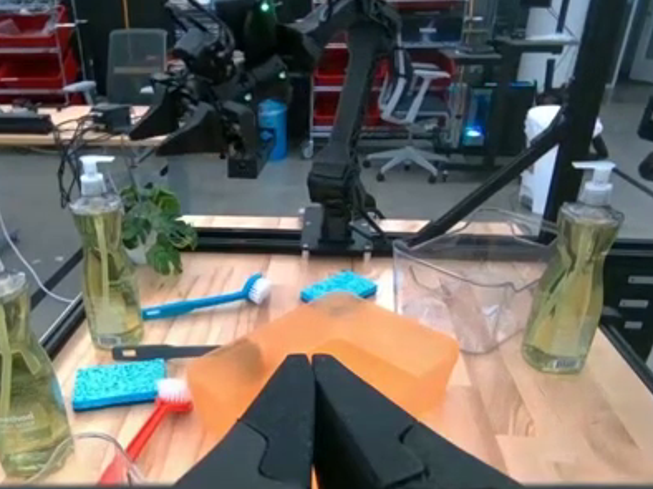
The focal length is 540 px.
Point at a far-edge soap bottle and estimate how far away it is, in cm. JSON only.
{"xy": [567, 302], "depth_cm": 62.1}
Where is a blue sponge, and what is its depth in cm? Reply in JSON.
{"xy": [115, 383], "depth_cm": 61.9}
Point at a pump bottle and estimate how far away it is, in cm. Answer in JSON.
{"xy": [22, 403], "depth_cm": 48.4}
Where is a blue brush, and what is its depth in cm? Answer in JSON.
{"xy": [254, 292], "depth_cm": 78.7}
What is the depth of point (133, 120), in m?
2.33
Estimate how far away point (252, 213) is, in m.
3.44
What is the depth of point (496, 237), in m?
0.94
